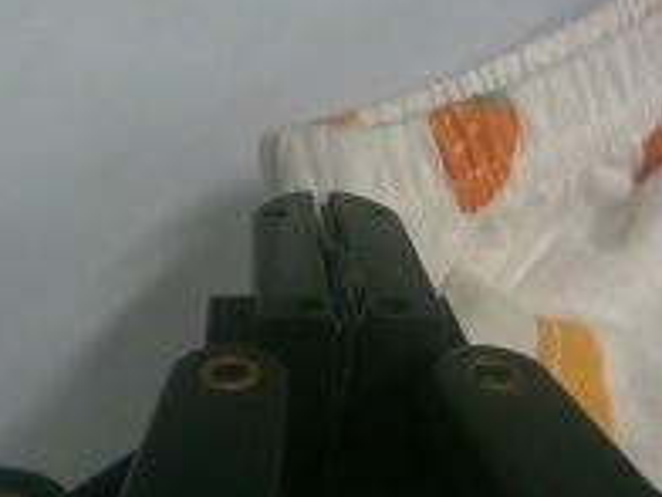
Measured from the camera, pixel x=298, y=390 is 8.0 centimeters away.
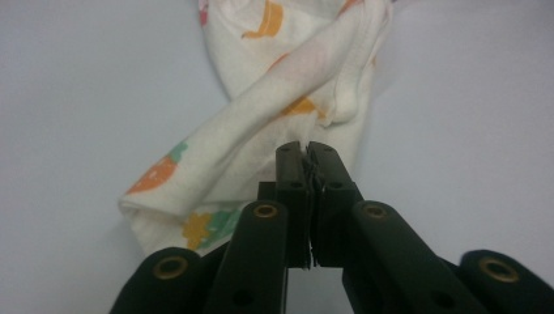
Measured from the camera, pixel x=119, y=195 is 12.7 centimeters away.
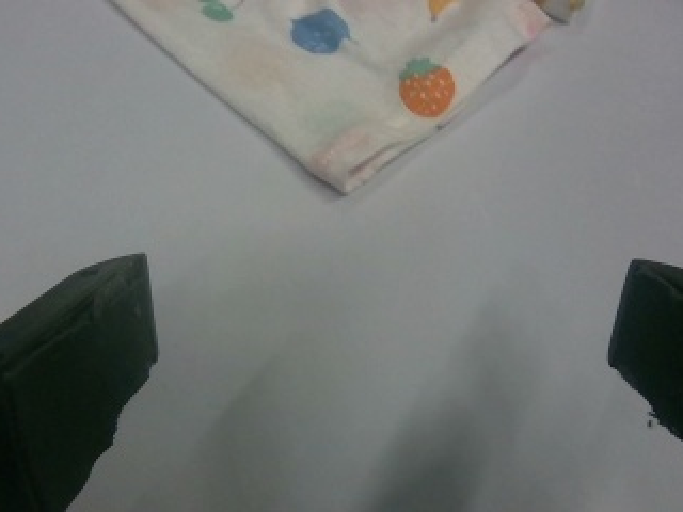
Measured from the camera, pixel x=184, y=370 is 12.0 centimeters away.
